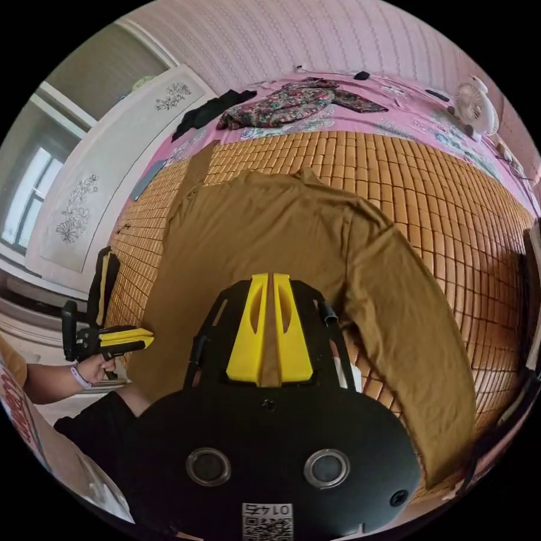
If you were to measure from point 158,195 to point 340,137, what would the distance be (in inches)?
26.30

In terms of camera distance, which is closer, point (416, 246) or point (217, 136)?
point (416, 246)

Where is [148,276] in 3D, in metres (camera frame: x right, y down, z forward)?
(-0.341, 0.015, 0.390)

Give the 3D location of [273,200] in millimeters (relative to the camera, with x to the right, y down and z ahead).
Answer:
(5, -138, 312)

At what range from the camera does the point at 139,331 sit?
0.960ft

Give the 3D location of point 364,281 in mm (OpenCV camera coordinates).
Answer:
(133, 16, 212)

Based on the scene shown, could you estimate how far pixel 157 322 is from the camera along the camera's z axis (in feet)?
1.063

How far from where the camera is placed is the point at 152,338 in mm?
312

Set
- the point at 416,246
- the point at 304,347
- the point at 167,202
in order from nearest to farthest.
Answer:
the point at 304,347 → the point at 416,246 → the point at 167,202

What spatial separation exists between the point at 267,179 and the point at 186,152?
0.585 metres

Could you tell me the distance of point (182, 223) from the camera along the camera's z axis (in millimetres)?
396

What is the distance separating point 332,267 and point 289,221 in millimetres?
112

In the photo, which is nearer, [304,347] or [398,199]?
[304,347]

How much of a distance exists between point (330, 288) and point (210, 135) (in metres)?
0.791

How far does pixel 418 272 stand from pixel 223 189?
439 millimetres

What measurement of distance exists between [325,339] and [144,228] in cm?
67.4

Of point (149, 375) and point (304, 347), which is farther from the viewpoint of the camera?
point (149, 375)

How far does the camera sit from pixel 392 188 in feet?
0.765

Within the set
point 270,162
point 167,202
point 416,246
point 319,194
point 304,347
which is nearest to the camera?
point 304,347

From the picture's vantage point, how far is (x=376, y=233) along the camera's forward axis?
22.4 centimetres

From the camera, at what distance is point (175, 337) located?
29.2cm

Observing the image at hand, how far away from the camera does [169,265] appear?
36.6cm

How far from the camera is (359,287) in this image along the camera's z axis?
0.212 metres
